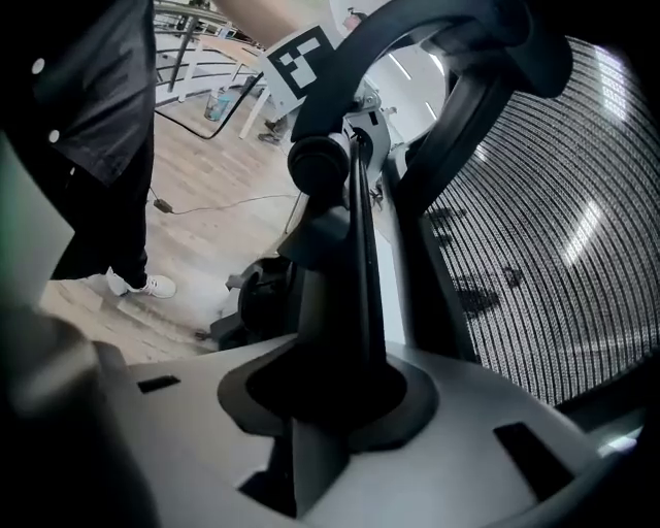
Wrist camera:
The spot at pixel (250, 134) — depth? Answer in metres. Tell me briefly.
Answer:
Roughly 1.32 m from the viewpoint.
Give me the depth of the spot at pixel (267, 134). Answer in metres. Tell me briefly.
Answer:
1.44 m, roughly.
distance from camera to the spot at pixel (267, 132)? Answer in metres. Tell me briefly.
Answer:
Estimated at 1.48 m.
I'm checking: the spot at pixel (255, 167) further than 0.74 m from the camera? Reply YES or NO.
Answer:
YES.
I need the depth offset of the spot at pixel (237, 168) relative to the spot at pixel (210, 321), please. Answer in metres. Tell me briefly.
Answer:
Looks like 0.40 m.
For this image, determine the depth of the spot at pixel (237, 175). Answer in metres. Answer in a sentence.
Answer:
Its depth is about 1.13 m.
